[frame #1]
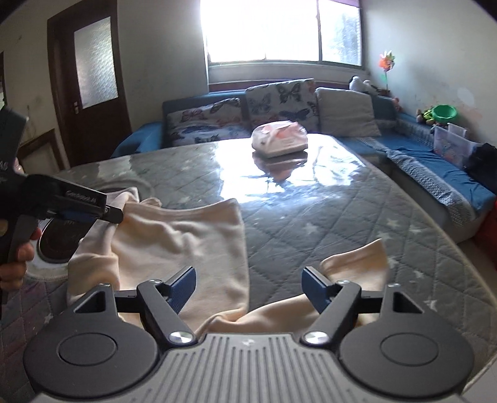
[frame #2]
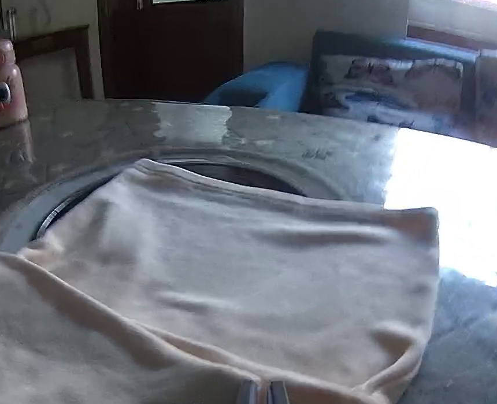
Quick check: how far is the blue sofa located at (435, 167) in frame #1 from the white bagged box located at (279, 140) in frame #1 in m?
About 1.43 m

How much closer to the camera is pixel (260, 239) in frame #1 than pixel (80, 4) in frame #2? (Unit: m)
1.94 m

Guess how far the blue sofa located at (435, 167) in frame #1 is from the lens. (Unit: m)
About 1.20 m

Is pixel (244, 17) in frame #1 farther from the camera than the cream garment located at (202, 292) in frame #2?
Yes

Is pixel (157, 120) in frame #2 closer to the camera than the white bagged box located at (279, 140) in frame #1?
No

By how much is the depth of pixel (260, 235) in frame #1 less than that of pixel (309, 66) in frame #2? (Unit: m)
1.57 m

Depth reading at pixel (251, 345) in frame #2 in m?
About 0.21 m

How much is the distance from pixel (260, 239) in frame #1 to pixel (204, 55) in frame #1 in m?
About 2.03 m

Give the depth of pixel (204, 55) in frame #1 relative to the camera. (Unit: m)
About 1.65 m

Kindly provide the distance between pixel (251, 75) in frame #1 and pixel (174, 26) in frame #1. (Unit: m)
About 1.09 m

